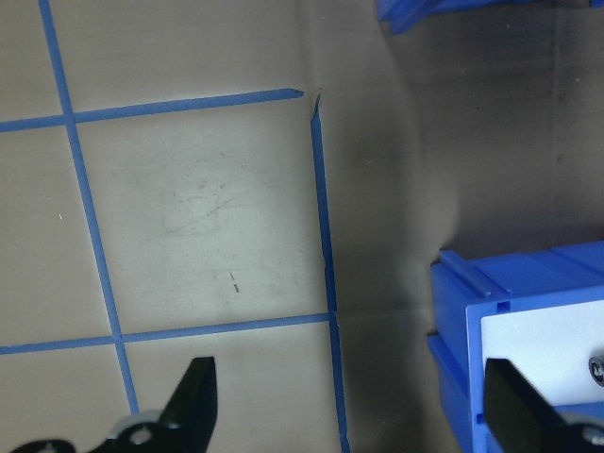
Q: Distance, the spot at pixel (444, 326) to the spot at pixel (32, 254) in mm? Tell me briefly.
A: ~436mm
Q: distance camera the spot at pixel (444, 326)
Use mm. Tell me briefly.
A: Roughly 447mm.
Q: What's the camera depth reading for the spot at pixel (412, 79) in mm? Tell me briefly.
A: About 424mm.
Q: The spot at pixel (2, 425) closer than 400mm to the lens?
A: No
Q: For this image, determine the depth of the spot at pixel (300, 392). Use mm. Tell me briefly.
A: It's roughly 502mm from the lens.
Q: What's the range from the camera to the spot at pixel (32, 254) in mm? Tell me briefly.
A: About 460mm from the camera.
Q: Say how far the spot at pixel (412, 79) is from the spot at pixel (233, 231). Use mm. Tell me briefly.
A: I get 235mm.
